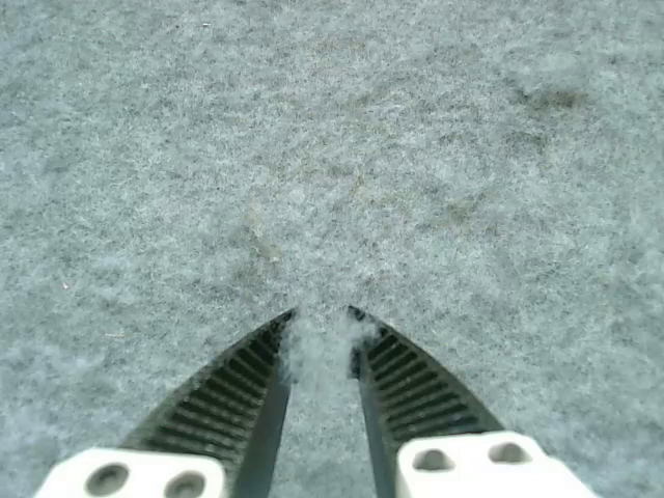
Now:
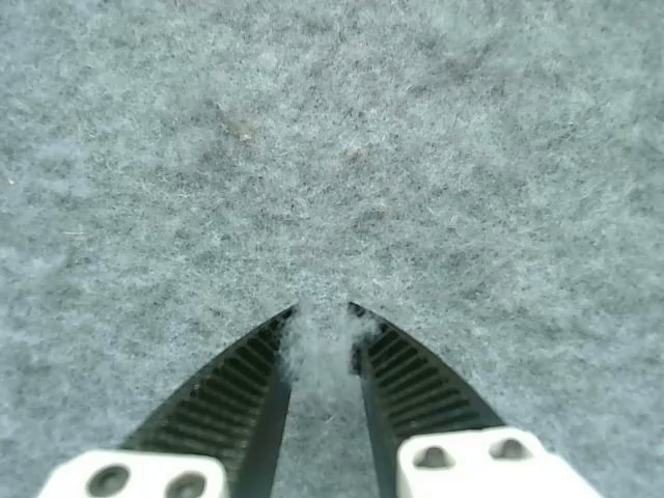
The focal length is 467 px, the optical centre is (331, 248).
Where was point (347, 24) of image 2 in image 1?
[364, 170]
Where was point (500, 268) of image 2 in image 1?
[497, 388]
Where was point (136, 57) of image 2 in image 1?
[187, 188]
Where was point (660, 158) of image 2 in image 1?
[636, 295]
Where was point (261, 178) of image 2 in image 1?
[285, 295]
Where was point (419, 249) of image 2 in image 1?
hidden
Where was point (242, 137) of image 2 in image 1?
[271, 258]
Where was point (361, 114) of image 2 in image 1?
[374, 244]
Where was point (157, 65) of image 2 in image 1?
[204, 195]
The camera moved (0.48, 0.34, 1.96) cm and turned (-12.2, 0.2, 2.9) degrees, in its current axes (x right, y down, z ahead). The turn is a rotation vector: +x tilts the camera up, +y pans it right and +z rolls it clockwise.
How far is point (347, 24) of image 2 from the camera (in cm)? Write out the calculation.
In image 1: (364, 170)
Lens distortion: small
Corrected for the turn = (364, 170) rotated by (12.2, -0.2, -2.9) degrees = (357, 61)
Disparity in y = 61 - 24 = 37 px
Pixels from centre = 61 - 248 = -187 px
Depth = (focal length · move down - pixels from centre · move ahead) / disparity = (467 · 0.34 - (-187) · 1.96) / 37 = (158.78 - (-366.52)) / 37 = 525.3 / 37 = 14.2 cm
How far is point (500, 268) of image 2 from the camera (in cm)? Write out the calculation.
In image 1: (497, 388)
Lens distortion: small
Corrected for the turn = (497, 388) rotated by (12.2, -0.2, -2.9) degrees = (493, 277)
Disparity in y = 277 - 268 = 9 px, too small to triangulate
Depth ≈ 13.9 cm
